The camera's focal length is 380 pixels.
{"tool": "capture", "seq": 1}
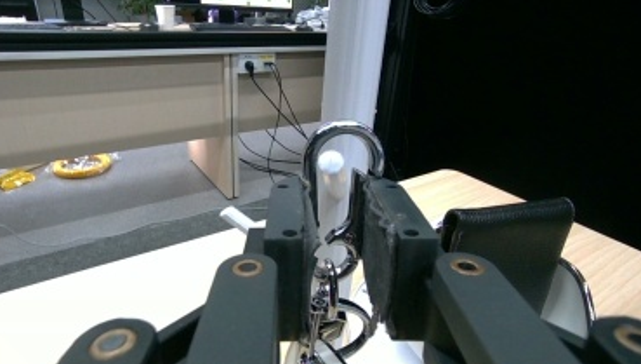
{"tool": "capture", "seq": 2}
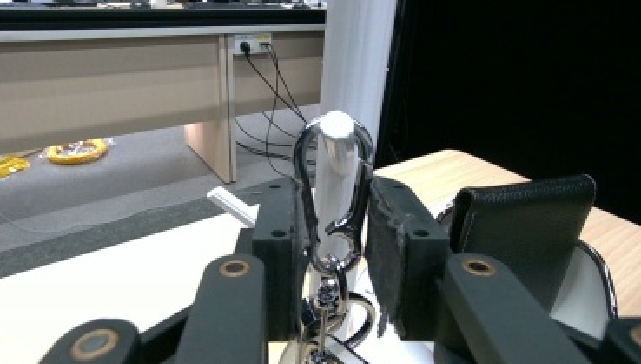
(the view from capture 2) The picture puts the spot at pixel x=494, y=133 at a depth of 1.18 metres.
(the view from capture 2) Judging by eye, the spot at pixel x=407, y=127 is 1.45 metres from the camera.
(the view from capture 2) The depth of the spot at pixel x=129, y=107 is 1.46 metres.
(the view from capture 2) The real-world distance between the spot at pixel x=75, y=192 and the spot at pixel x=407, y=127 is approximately 1.64 metres.
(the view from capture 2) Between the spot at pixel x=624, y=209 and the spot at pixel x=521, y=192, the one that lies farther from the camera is the spot at pixel x=624, y=209.
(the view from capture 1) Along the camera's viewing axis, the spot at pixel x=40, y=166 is 2.20 metres out.
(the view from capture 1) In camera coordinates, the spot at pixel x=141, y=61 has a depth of 1.40 metres.
